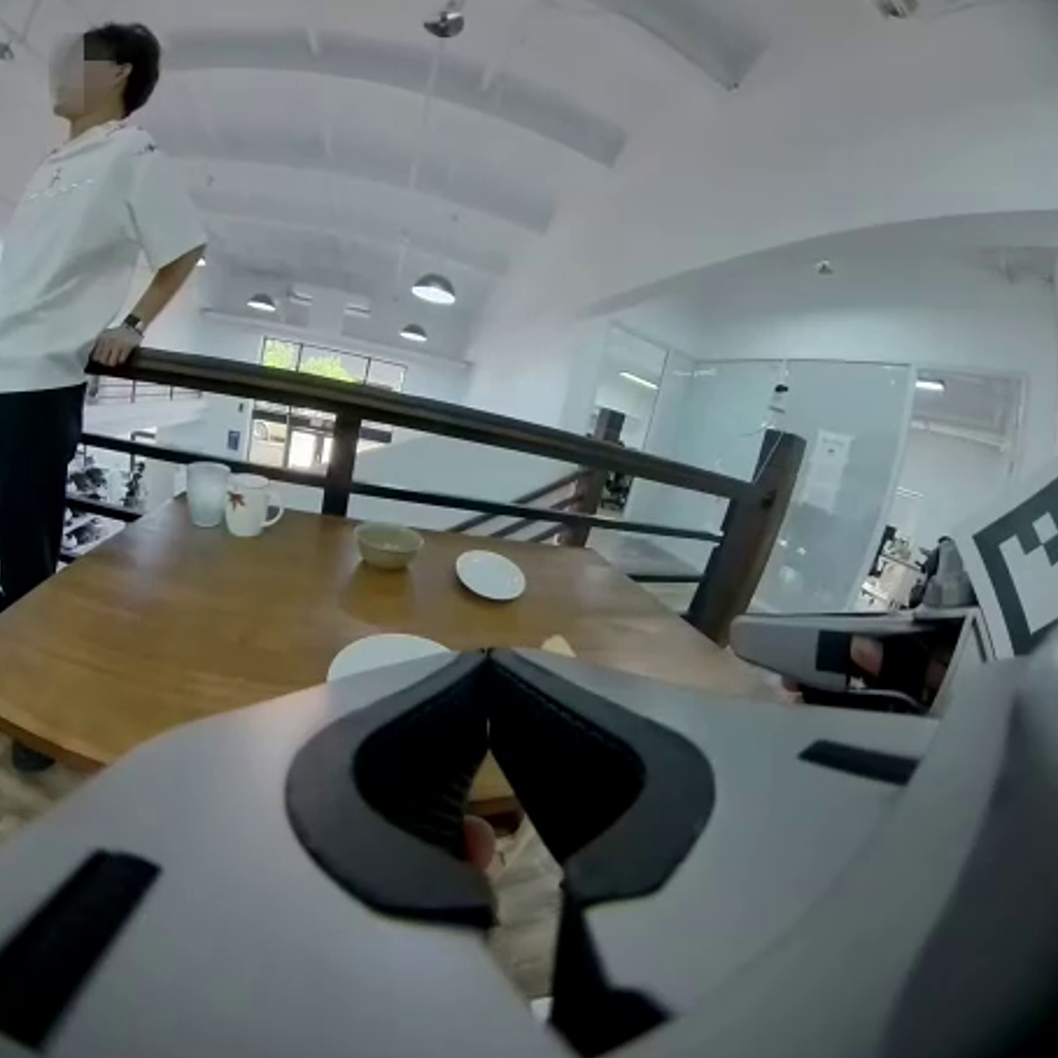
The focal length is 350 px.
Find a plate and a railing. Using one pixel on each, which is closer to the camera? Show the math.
Plate: at (497, 579), depth ~ 61.5 cm
Railing: at (756, 504), depth ~ 128.7 cm
Compare the depths: 61.5 < 128.7
Closer: plate
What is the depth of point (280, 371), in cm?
67.2
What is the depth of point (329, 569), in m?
0.516
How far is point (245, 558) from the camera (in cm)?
47.3
